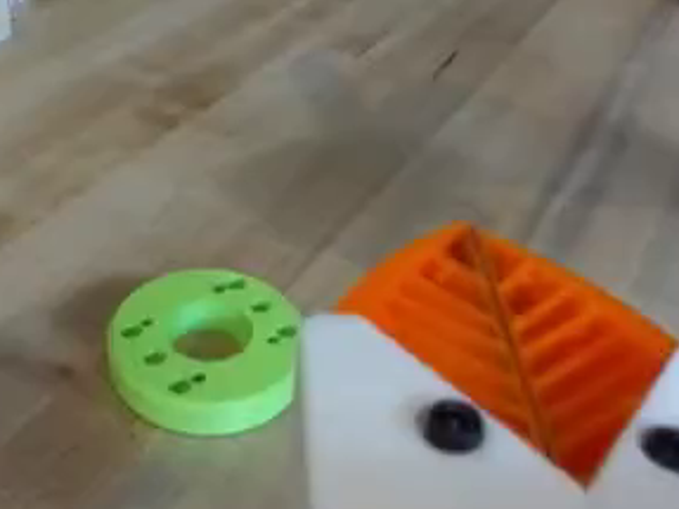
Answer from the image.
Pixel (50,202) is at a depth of 48 cm.
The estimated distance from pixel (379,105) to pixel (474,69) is 11 cm.
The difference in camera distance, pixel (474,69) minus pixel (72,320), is 27 cm.
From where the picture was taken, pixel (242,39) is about 68 cm away.
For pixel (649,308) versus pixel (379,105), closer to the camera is pixel (649,308).
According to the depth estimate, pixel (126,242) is 46 cm from the camera.
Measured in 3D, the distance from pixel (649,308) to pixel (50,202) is 33 cm.
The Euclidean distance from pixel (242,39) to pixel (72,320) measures 34 cm.
